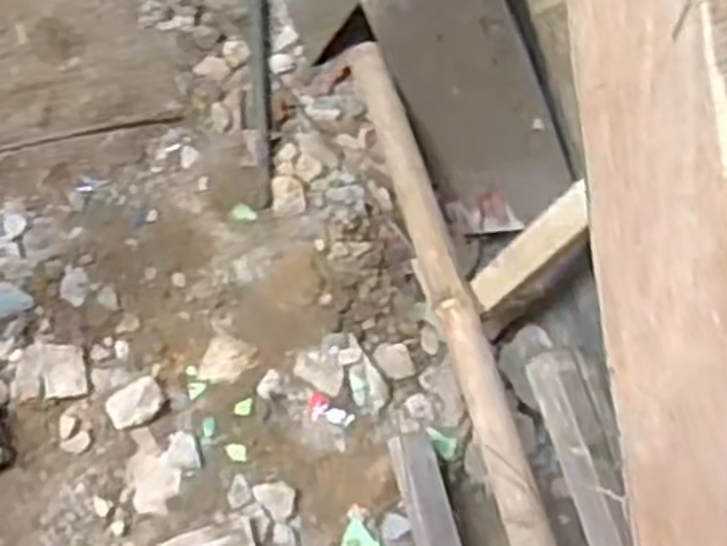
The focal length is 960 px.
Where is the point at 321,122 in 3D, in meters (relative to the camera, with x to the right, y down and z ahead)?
(-0.079, -0.279, 1.750)

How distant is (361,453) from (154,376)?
0.343 metres

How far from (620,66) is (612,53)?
0.013 m

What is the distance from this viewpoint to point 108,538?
57.48 inches

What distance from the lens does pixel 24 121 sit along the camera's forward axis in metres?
1.651

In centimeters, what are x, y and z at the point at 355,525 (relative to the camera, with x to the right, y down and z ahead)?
(-1.5, 36.7, 148.2)

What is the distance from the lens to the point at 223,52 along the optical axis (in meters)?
1.756

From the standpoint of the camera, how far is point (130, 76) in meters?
1.716

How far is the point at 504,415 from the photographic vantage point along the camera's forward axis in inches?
53.45

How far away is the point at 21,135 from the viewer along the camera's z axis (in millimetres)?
1646

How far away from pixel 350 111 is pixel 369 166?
11.6 cm

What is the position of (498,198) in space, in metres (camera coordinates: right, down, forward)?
(0.216, -0.125, 1.565)

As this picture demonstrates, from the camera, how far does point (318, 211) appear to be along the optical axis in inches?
66.04

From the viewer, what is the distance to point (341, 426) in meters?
1.532

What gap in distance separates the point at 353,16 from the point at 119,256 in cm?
59.0

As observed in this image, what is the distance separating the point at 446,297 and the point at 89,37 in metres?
0.847

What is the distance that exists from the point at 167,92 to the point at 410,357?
2.112 ft

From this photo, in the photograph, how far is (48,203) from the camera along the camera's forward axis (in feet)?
5.330
